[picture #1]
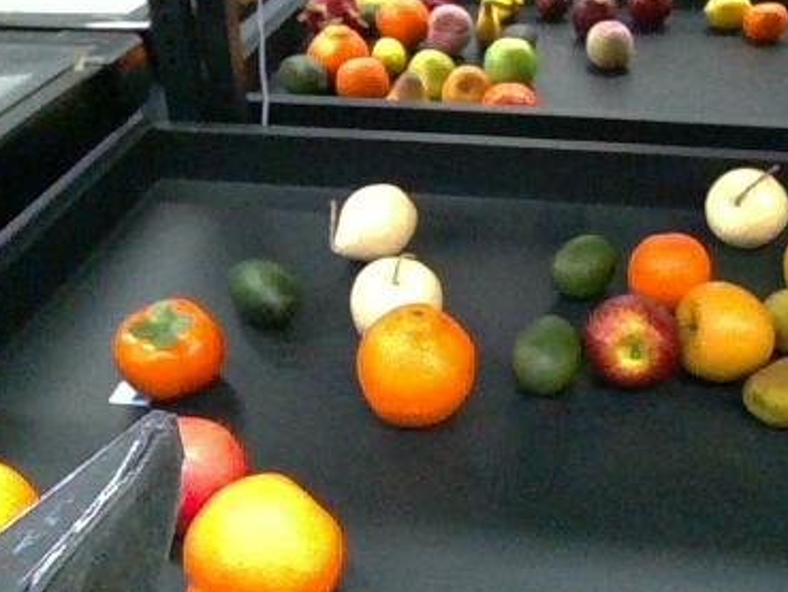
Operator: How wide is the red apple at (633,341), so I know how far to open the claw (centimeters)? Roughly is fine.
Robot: Around 8 cm
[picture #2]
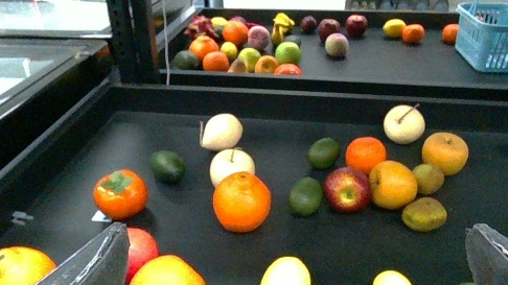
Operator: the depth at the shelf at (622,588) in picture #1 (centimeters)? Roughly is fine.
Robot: Around 58 cm
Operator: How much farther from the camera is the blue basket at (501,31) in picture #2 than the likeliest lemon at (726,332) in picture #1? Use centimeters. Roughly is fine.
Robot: 73 cm
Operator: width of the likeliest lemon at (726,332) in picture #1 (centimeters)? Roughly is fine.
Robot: Around 8 cm
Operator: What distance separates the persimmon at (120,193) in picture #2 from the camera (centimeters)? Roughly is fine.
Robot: Around 71 cm
